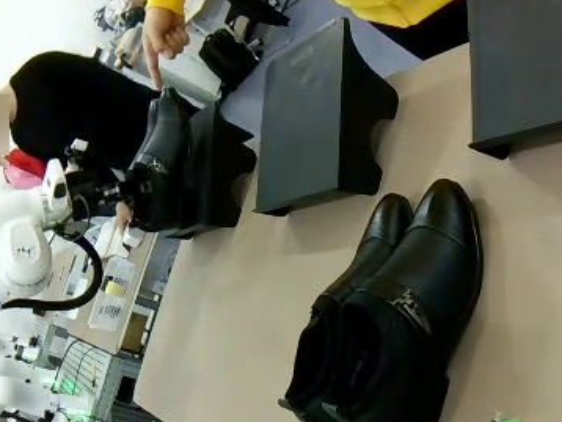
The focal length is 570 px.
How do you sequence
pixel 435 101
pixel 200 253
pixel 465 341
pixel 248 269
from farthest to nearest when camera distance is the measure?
pixel 200 253 > pixel 248 269 > pixel 435 101 > pixel 465 341

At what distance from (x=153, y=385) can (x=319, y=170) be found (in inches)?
25.41

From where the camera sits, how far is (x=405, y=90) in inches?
29.86

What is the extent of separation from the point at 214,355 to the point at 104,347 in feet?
4.487

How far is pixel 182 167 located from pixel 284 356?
47.6 centimetres

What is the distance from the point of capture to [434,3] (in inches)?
34.21

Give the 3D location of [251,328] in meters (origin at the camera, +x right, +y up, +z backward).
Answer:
(-0.045, -0.179, -0.855)

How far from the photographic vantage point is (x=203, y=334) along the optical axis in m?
0.993

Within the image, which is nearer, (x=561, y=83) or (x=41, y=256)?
(x=561, y=83)

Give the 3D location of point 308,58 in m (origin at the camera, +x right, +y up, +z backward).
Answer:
(0.037, 0.217, -0.792)

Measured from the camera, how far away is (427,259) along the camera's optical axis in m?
0.512

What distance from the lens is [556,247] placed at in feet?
1.488

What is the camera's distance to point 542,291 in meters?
0.447

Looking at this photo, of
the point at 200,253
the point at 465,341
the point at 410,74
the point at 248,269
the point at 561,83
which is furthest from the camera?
the point at 200,253

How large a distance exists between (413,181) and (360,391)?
287 millimetres

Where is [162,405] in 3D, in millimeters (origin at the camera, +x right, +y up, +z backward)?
(-231, -368, -1033)

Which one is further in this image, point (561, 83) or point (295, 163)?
point (295, 163)

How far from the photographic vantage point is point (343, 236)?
2.446ft

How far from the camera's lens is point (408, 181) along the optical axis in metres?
0.674

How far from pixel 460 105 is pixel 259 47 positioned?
370.1 centimetres

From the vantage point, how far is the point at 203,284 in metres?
1.083

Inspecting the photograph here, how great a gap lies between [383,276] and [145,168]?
2.159ft

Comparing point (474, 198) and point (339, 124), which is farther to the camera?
point (339, 124)
